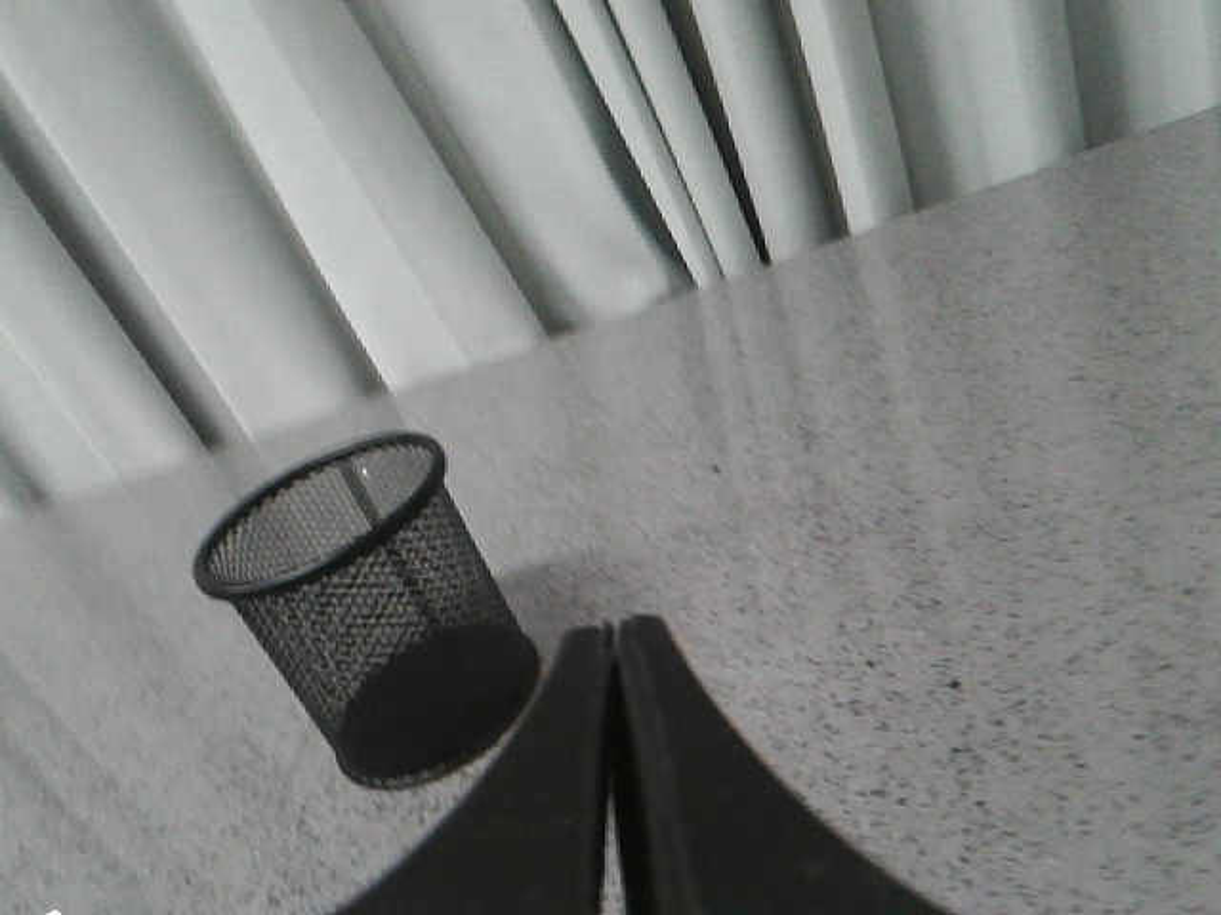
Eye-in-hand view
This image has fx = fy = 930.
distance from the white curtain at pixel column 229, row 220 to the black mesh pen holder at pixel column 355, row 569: 46 cm
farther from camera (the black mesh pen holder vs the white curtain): The white curtain
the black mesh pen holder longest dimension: 13 cm
